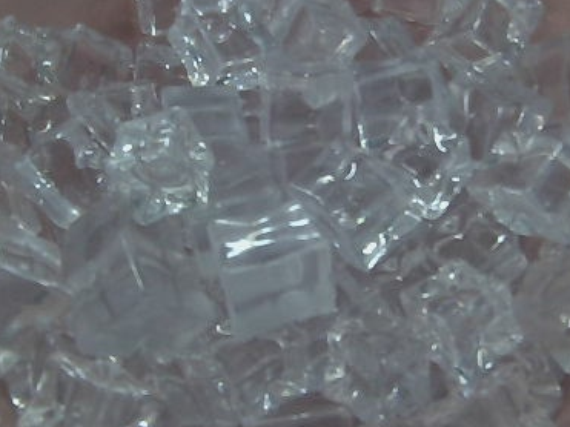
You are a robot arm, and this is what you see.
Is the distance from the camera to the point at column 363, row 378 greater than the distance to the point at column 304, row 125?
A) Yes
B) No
B)

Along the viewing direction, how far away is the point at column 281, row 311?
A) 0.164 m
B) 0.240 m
A)

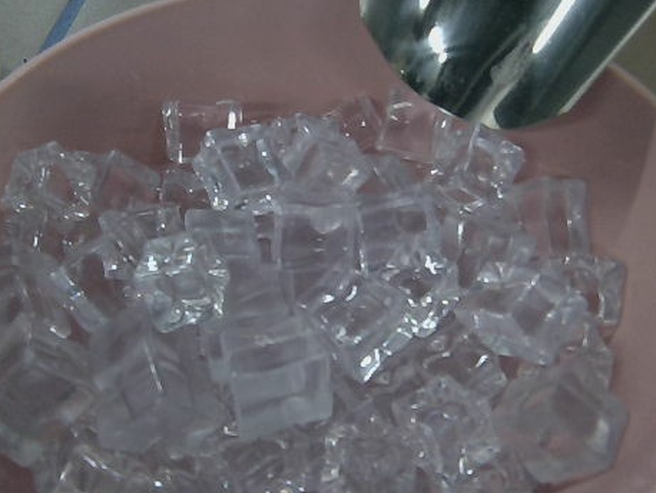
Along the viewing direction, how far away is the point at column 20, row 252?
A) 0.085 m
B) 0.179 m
B)

